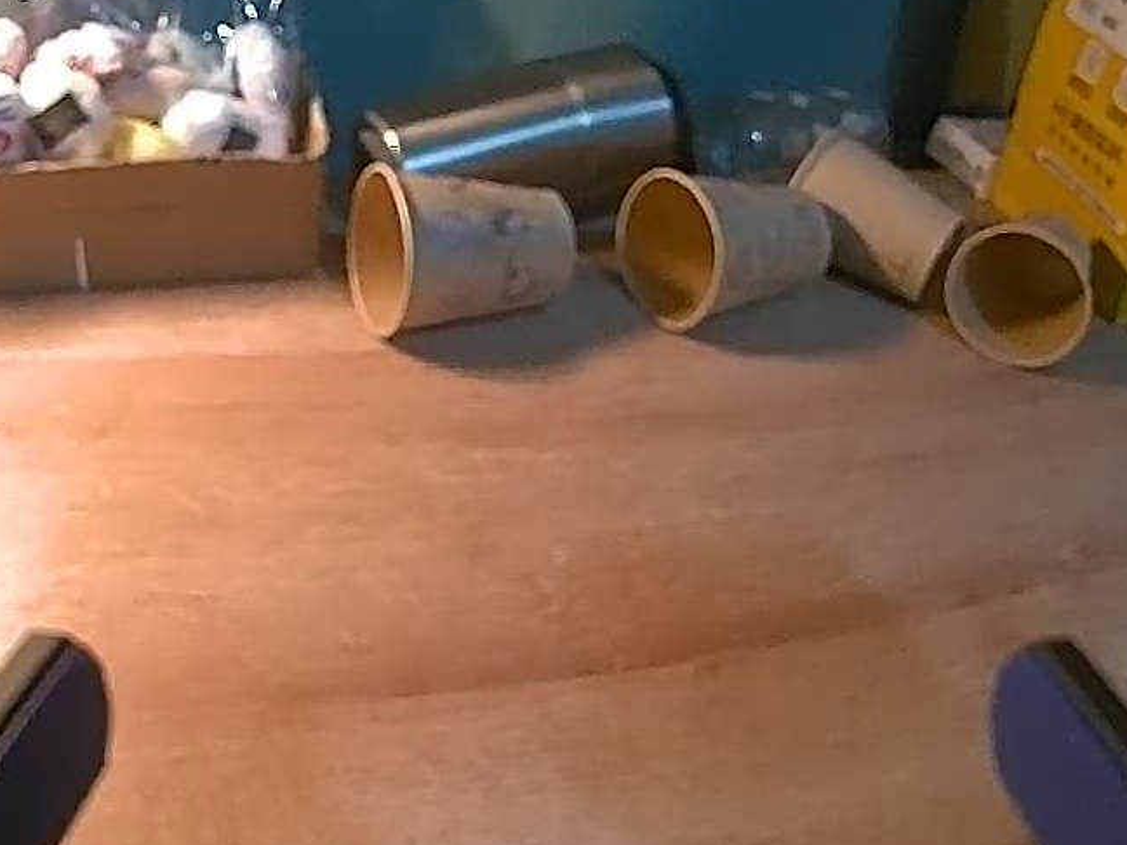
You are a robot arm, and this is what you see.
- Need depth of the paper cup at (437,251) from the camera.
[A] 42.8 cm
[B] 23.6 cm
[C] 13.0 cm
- [A] 42.8 cm
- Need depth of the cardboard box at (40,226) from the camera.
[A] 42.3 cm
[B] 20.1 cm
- [A] 42.3 cm
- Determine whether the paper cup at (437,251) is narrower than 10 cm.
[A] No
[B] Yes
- [B] Yes
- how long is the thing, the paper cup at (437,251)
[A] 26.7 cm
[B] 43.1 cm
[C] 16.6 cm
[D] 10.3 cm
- [D] 10.3 cm
